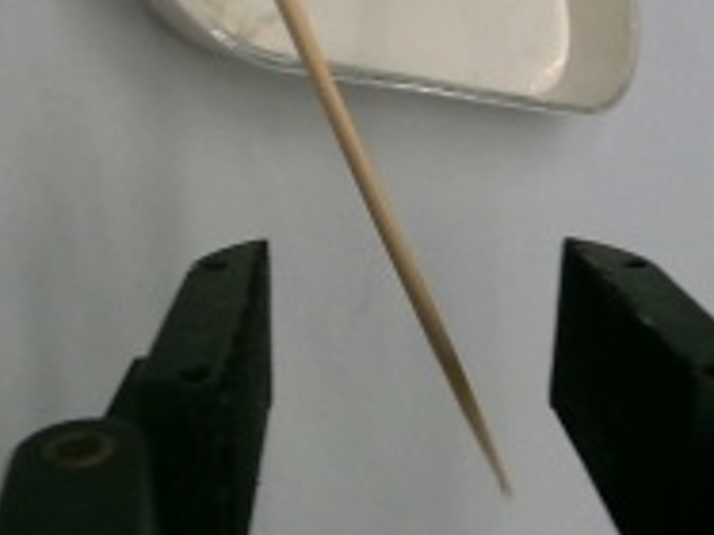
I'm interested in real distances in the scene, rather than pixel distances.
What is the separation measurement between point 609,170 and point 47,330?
0.171 metres

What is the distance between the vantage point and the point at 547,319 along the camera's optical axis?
21.9cm

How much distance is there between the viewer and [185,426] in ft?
0.233

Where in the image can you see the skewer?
(349, 147)

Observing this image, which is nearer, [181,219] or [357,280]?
[181,219]

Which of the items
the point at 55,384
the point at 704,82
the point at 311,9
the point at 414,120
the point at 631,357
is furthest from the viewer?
the point at 704,82

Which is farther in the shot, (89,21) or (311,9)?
(311,9)

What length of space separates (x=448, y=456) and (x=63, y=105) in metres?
0.112

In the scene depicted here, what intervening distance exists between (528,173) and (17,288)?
13.6 centimetres

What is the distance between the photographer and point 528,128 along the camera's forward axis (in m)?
0.220

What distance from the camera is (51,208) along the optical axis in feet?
0.439

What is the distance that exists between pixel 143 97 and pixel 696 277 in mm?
199

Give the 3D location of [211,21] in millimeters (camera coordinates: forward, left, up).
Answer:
(133, 24, 40)

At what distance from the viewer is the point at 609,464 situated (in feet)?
0.290

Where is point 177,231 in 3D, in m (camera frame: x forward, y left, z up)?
(0.149, 0.032, 0.007)

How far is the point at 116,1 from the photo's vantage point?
0.473 feet

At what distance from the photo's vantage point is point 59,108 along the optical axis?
0.446 ft

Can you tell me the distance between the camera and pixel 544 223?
0.222 m
